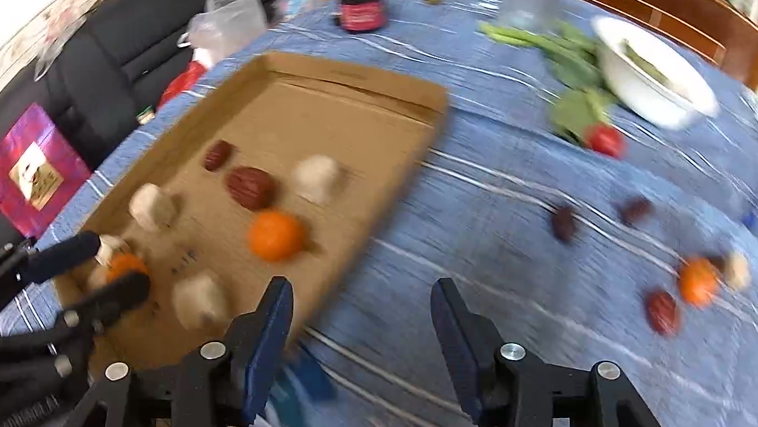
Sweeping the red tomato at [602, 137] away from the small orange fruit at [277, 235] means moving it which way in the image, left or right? right
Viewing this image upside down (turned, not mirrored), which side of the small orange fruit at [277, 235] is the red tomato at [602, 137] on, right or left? left
